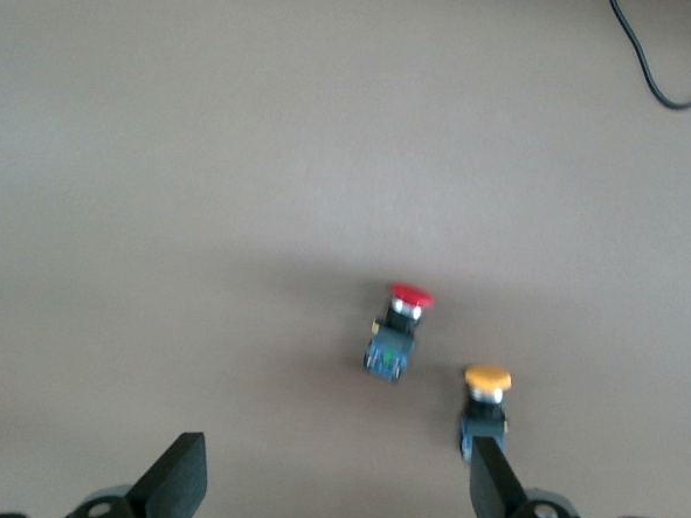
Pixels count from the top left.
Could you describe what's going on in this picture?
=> Two push-button switches, one with a red cap and one with a yellow-orange cap, lie on a plain greyish surface. Dark gripper fingers reach in from the bottom edge, and a dark cable curves through the top right corner. The image is a little blurry.
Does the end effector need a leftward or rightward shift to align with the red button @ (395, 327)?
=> Right.
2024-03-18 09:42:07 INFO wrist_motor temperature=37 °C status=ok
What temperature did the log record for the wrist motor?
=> 37 °C
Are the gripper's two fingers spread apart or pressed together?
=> Spread apart
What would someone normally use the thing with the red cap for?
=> It looks like a push-button switch, which is pressed to start, stop or control a machine.
